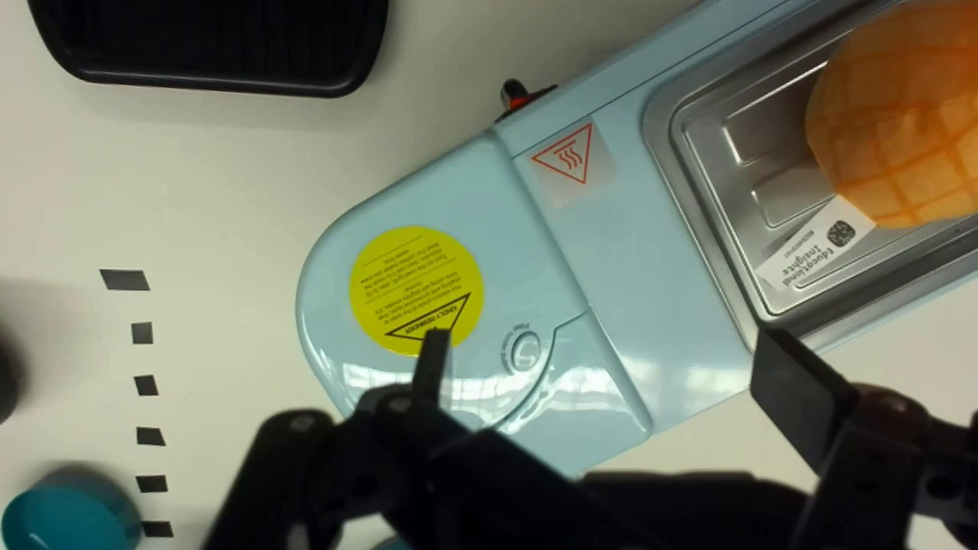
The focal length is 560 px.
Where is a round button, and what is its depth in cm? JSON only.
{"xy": [524, 357], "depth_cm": 27.1}
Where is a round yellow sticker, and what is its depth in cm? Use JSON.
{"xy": [416, 277], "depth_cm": 26.4}
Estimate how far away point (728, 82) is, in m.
0.249
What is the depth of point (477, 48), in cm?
43.2
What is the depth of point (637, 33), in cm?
42.9
